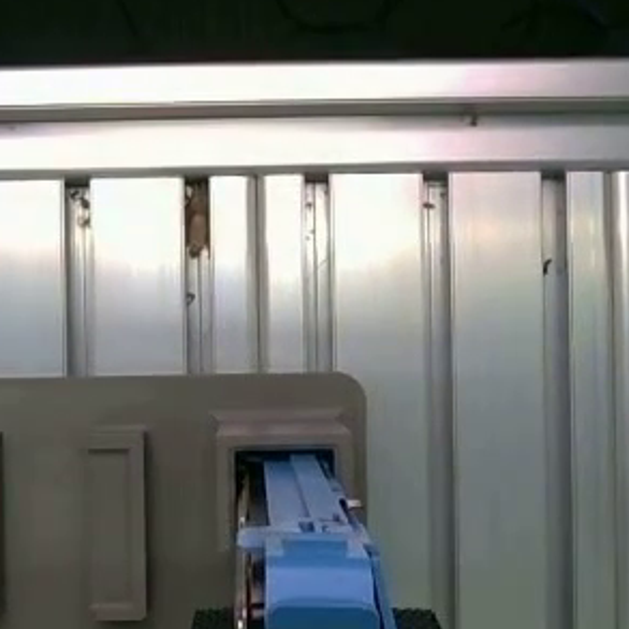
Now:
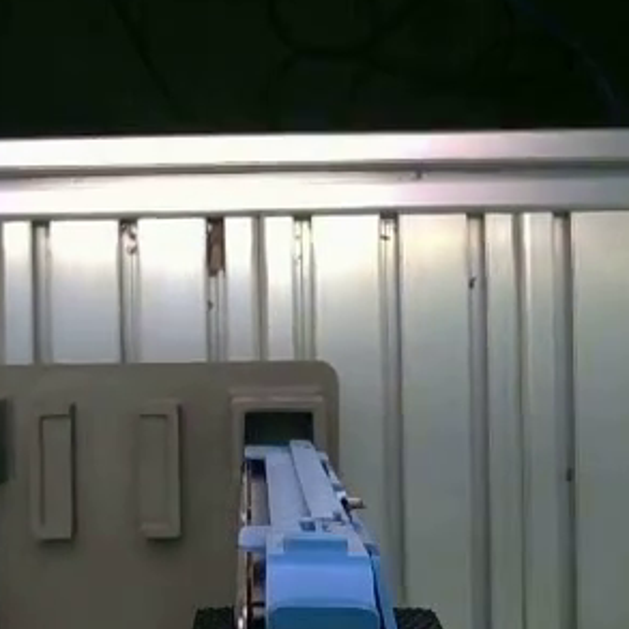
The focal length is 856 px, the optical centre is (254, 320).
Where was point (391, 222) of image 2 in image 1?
[438, 184]
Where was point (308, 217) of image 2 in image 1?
[324, 178]
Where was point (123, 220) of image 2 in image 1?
[71, 180]
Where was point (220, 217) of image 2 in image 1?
[203, 177]
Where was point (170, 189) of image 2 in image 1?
[135, 138]
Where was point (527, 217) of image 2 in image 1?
[622, 178]
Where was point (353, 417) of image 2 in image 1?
[385, 449]
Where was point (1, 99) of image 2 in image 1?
out of view
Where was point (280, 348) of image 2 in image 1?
[285, 357]
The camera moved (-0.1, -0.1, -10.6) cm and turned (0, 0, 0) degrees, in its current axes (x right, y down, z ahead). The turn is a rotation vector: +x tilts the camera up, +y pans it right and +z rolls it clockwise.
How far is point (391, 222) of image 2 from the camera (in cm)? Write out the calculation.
Same point in image 1: (438, 184)
Lens distortion: small
With the camera's turn undone = (438, 184) rotated by (0, 0, 0) degrees = (438, 184)
Parallax in x = 438 − 391 = 47 px
Pixels from centre = 438 − 254 = 184 px
Depth = (focal length × move right − pixels from centre × move ahead) / parallax = (856 × (-0.1) − 184 × (-10.6)) / 47 = (-85.6 − (-1950.4)) / 47 = 1864.8 / 47 = 39.7 cm
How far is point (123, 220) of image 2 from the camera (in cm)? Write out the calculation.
Same point in image 1: (71, 180)
Lens distortion: small
With the camera's turn undone = (71, 180) rotated by (0, 0, 0) degrees = (71, 180)
Parallax in x = 71 − 123 = -52 px
Pixels from centre = 71 − 254 = -183 px
Depth = (focal length × move right − pixels from centre × move ahead) / parallax = (856 × (-0.1) − (-183) × (-10.6)) / (-52) = (-85.6 − 1939.8) / (-52) = -2025.4 / (-52) = 39.0 cm
